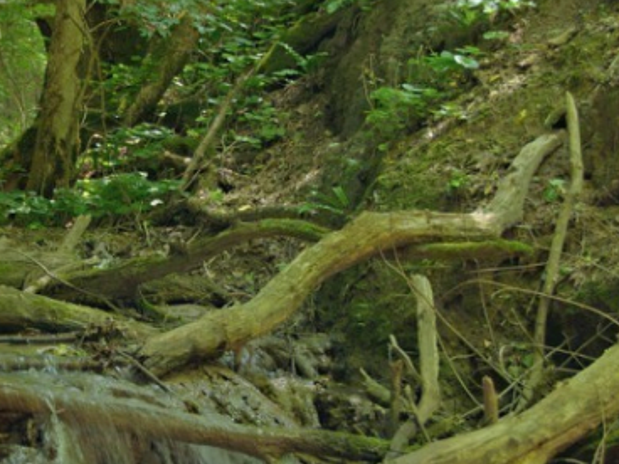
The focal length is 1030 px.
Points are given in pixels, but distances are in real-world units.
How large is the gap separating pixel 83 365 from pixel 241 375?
43.4 inches

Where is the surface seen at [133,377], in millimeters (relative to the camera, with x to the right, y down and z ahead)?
(-1039, 865, 6017)

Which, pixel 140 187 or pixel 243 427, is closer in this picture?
pixel 243 427

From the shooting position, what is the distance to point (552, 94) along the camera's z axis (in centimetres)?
740

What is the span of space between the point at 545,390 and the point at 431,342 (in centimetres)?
66

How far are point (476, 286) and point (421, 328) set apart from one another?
66 cm

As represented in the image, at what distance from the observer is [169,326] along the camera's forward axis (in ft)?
23.0

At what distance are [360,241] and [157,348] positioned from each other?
1364 millimetres

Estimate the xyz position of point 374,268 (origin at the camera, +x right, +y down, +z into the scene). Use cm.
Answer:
(44, 25, 728)

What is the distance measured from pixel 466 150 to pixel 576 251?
4.54 ft

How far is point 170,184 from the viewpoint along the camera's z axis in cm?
970

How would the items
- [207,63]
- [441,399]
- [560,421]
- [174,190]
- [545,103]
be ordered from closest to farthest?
[560,421] → [441,399] → [545,103] → [174,190] → [207,63]

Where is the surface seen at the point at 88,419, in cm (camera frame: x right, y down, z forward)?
(-118, 101, 539)

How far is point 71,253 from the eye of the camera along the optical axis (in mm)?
8362

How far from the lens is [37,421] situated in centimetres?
533

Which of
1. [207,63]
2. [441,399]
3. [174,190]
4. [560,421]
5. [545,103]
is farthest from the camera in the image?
[207,63]

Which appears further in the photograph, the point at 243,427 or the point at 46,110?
the point at 46,110

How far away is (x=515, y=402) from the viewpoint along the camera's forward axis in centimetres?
572

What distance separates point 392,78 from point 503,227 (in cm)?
275

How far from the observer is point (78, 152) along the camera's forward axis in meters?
10.8

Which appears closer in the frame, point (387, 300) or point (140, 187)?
point (387, 300)

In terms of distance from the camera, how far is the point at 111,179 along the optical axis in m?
9.71

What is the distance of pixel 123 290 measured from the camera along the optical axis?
7.35 meters
